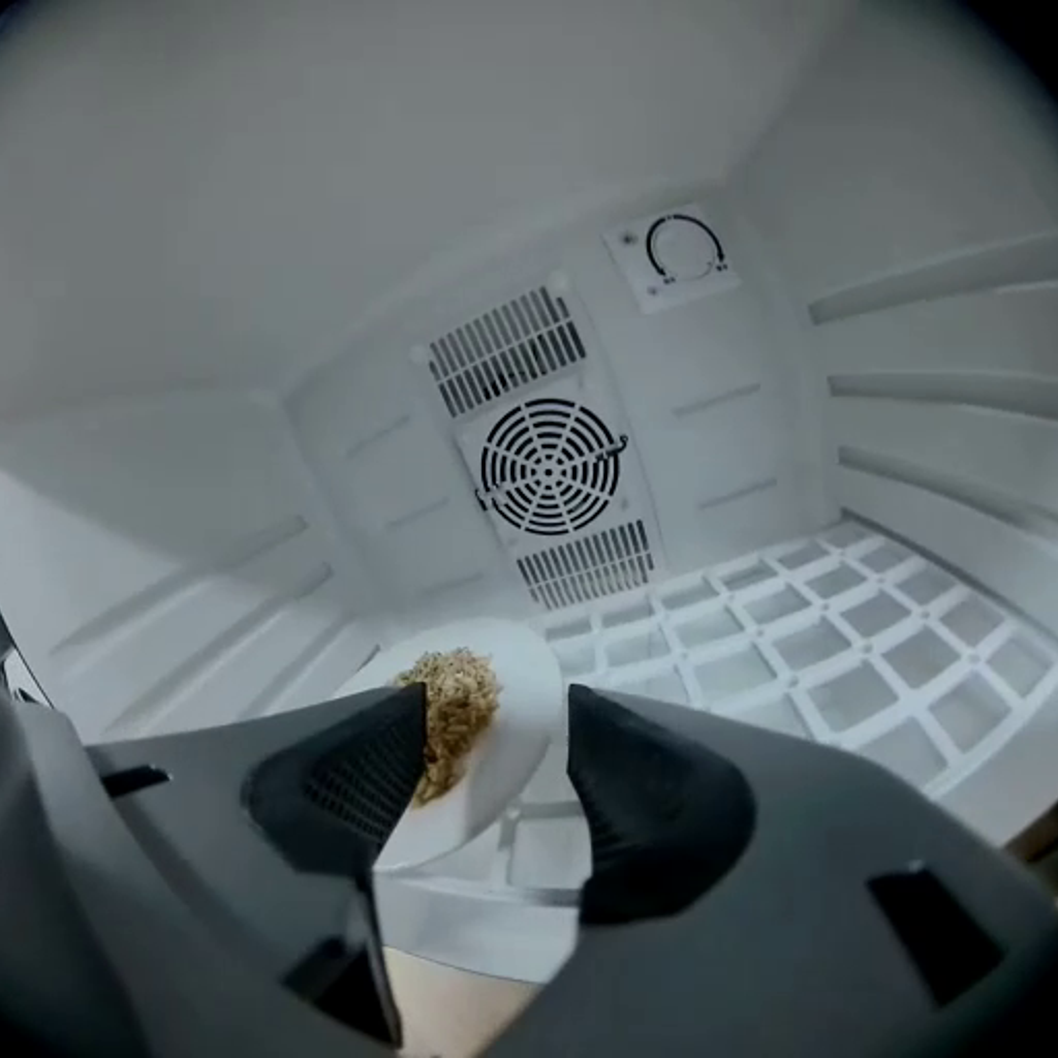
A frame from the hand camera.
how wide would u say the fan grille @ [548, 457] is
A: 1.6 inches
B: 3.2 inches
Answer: B: 3.2 inches
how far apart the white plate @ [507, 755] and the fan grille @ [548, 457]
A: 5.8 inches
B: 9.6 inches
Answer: A: 5.8 inches
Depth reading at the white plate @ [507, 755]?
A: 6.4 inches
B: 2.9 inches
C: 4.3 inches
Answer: C: 4.3 inches
